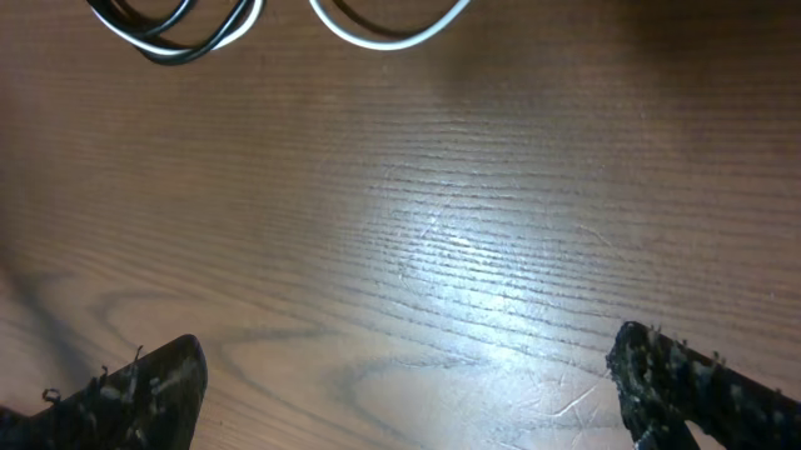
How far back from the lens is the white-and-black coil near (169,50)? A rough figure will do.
203mm

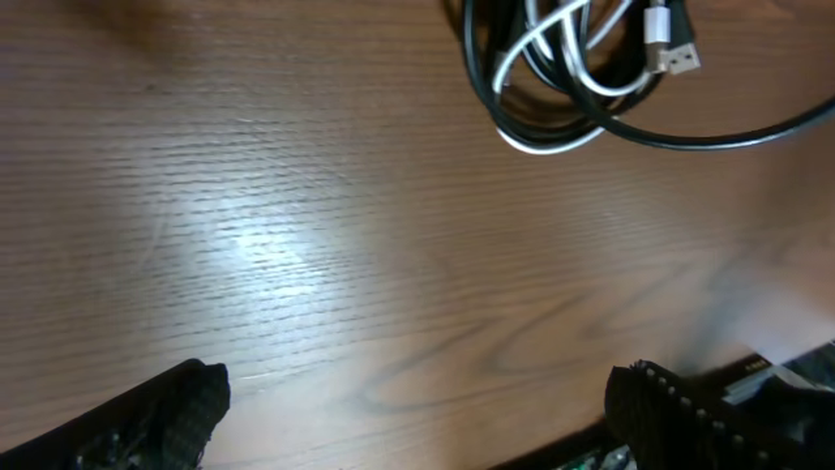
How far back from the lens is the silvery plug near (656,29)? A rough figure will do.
178mm

